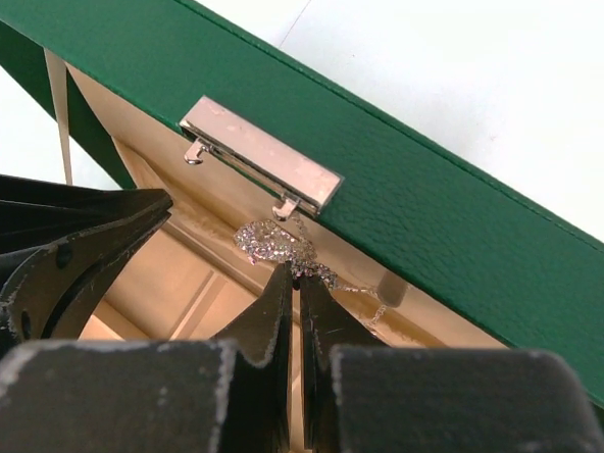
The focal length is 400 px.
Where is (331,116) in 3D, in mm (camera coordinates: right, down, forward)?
(6, -23, 81)

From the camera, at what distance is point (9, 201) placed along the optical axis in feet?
0.51

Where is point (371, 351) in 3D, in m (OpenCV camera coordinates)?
(0.006, 0.011, 0.034)

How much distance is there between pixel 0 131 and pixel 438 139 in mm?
361

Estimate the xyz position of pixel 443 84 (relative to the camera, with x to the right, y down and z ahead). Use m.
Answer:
(0.110, -0.112, 0.308)

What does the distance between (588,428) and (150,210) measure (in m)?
0.19

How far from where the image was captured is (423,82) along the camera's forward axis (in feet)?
1.01

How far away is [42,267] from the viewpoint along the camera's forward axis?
113mm

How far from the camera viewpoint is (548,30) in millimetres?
305

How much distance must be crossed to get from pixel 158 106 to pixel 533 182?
0.956 ft

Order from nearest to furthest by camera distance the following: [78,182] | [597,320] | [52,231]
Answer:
[597,320] < [52,231] < [78,182]

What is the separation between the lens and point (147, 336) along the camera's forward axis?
0.975 feet

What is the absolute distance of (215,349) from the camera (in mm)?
35

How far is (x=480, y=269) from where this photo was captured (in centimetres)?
7.6

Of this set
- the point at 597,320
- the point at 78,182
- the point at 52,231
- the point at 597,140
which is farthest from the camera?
the point at 78,182

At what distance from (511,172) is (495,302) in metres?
0.26

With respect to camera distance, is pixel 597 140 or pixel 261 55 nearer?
pixel 261 55

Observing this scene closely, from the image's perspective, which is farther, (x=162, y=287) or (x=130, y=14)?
(x=162, y=287)

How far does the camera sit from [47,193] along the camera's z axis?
176 mm

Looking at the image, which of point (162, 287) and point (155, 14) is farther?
point (162, 287)

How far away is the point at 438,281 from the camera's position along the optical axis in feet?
0.25

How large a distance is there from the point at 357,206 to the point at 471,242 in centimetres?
2.3
